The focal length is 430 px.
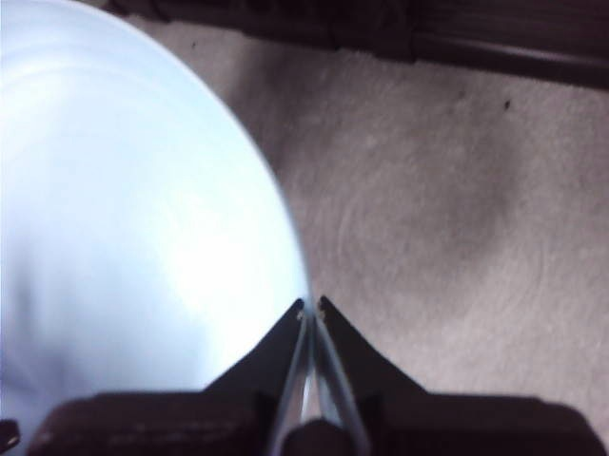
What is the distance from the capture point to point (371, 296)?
25.8cm

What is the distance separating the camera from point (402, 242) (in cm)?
25.0

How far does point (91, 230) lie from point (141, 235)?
23 mm

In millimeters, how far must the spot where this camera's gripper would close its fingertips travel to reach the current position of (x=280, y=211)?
33

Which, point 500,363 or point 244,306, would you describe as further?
point 500,363

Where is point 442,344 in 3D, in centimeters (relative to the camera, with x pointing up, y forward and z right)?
(-6.6, 24.2, 7.4)

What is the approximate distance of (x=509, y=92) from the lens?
227 millimetres

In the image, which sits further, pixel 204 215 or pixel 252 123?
pixel 252 123

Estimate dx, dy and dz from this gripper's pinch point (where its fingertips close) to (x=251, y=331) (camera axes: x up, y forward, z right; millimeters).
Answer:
(-11, 18, -21)

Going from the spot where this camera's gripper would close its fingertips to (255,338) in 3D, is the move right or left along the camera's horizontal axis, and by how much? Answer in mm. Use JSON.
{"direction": "left", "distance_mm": 20}

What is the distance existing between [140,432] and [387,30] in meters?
0.218

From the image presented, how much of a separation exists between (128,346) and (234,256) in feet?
0.212

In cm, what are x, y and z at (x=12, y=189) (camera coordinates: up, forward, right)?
(1.5, 17.6, -12.2)

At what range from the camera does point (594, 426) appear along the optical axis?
212 millimetres

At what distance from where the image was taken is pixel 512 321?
0.228 m

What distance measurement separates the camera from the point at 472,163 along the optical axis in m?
0.235

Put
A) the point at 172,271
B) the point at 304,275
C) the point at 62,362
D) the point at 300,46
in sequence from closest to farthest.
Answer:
the point at 304,275, the point at 172,271, the point at 62,362, the point at 300,46

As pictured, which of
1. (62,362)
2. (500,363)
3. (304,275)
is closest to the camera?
(304,275)

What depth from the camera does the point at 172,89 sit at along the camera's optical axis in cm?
14.2

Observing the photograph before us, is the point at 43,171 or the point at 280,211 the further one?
the point at 43,171

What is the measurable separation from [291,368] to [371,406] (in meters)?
0.027

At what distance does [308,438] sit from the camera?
63 millimetres

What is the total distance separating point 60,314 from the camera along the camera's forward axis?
0.184 meters

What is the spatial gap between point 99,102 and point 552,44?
207 millimetres

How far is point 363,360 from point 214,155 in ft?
0.286

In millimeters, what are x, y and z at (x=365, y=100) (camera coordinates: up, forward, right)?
(76, 258, 32)

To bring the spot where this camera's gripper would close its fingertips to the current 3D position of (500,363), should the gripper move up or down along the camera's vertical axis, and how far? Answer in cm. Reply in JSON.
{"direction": "down", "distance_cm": 4.7}
